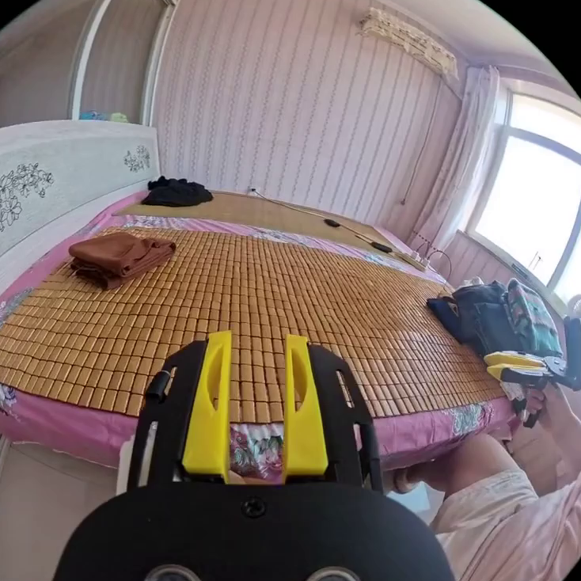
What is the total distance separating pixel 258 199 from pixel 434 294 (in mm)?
1471

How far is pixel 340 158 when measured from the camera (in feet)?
6.02

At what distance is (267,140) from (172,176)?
864 millimetres

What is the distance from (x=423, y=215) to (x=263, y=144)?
1.71m

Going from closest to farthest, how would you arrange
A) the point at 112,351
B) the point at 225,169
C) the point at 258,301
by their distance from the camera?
the point at 112,351, the point at 258,301, the point at 225,169

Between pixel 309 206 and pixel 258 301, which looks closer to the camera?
pixel 258 301

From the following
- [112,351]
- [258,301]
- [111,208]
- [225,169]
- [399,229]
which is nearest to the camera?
[112,351]

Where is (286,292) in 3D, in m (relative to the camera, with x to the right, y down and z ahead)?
(-0.013, 0.005, 0.662)

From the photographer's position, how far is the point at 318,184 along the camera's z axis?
6.411 feet

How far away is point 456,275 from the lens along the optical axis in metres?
1.83

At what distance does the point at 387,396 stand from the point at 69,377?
639 mm

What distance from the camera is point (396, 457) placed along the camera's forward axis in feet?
1.19

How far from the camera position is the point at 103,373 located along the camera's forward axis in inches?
11.02

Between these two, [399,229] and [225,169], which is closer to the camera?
[225,169]

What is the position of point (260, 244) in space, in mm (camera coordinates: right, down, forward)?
(-126, -199, 942)

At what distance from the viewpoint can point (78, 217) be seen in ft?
2.28

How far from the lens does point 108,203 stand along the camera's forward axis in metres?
0.94

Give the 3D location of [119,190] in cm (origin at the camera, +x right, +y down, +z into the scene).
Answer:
(-98.8, -65.8, 102.9)

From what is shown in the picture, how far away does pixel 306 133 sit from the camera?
1.68 meters

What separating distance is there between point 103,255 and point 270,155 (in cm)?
169.8

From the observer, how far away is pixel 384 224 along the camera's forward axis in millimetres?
2246

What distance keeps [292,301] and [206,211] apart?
0.90 meters

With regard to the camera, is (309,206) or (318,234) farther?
(309,206)
